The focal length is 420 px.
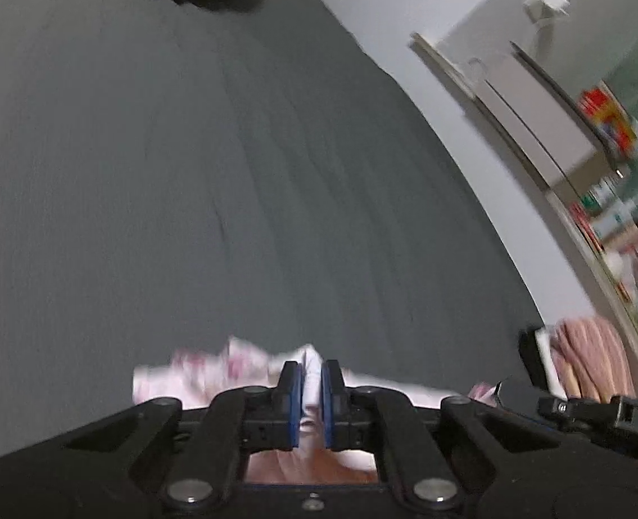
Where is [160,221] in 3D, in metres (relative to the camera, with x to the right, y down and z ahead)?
(-0.104, -0.025, 0.262)

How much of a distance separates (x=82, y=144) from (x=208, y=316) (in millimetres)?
150

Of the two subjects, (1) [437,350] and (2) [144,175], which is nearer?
(2) [144,175]

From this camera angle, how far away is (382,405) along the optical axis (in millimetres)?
95

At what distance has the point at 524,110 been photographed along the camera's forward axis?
2.348 feet

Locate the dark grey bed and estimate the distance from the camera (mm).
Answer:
[136,162], 277 mm

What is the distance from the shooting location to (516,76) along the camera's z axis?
2.391ft

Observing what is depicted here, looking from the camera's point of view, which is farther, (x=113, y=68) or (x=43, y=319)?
(x=113, y=68)

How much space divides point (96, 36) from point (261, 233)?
0.266 m

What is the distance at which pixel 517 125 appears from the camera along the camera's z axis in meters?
0.725

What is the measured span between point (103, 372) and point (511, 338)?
52.8 cm

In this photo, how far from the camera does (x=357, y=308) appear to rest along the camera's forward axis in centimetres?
35.2

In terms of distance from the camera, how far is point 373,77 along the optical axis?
0.895 m

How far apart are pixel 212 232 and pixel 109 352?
0.124m

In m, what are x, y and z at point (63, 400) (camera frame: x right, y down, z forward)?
(-0.115, 0.063, 0.157)

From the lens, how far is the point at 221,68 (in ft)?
1.493

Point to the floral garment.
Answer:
[244,360]

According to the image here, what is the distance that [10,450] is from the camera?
12.6 cm

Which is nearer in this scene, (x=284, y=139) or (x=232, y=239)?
(x=232, y=239)
